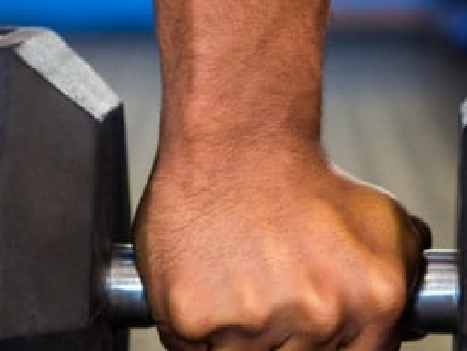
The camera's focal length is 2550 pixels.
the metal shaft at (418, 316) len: 12.5 cm
